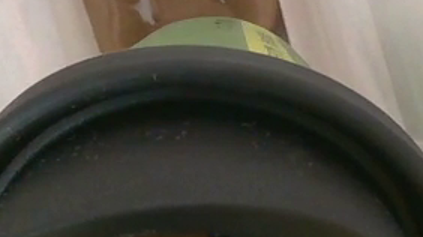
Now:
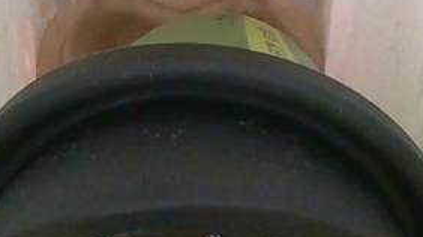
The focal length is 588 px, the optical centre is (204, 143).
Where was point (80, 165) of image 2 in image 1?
on the gripper
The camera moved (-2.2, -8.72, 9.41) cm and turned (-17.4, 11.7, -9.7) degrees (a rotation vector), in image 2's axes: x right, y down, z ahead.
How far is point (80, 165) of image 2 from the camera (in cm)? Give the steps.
In image 1: it moves with the camera, so can't triangulate
Depth ≈ 7.4 cm
